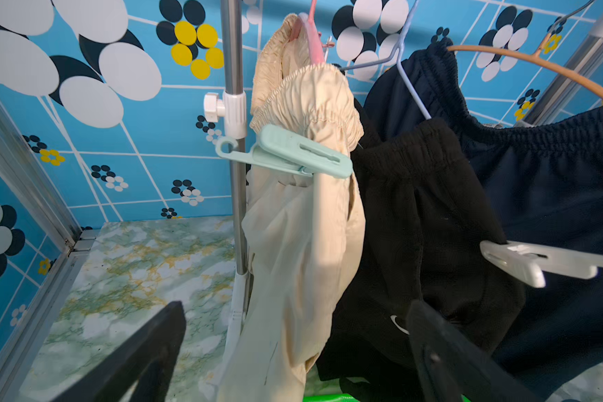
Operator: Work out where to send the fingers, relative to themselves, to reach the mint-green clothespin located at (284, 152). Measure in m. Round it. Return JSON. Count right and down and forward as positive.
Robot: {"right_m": 0.00, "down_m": -0.04, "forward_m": 0.06}
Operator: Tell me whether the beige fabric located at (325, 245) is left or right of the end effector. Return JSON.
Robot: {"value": "right"}
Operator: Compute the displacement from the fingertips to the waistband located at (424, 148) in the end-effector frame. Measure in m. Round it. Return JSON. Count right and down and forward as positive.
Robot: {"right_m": 0.12, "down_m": -0.02, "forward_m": 0.14}
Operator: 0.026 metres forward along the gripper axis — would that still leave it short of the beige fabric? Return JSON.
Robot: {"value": true}
